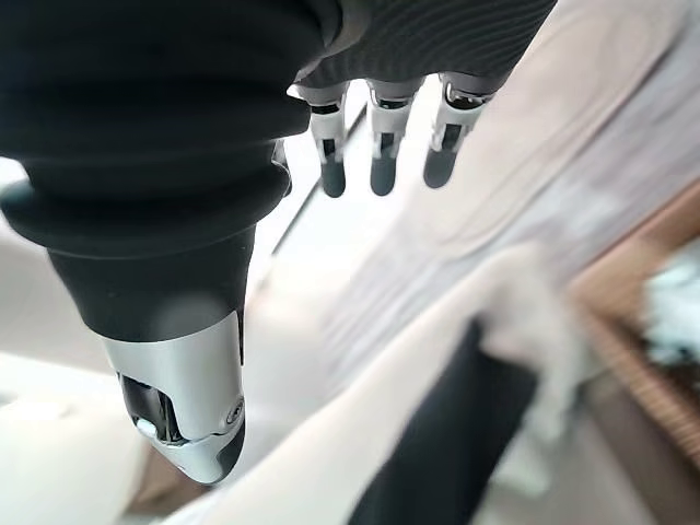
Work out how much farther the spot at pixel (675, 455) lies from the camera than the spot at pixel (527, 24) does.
about 21.2cm

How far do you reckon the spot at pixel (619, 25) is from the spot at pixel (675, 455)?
about 92.8cm

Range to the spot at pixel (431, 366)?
about 35.5cm

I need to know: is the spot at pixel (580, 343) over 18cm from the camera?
yes

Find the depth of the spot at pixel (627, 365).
about 34.0cm

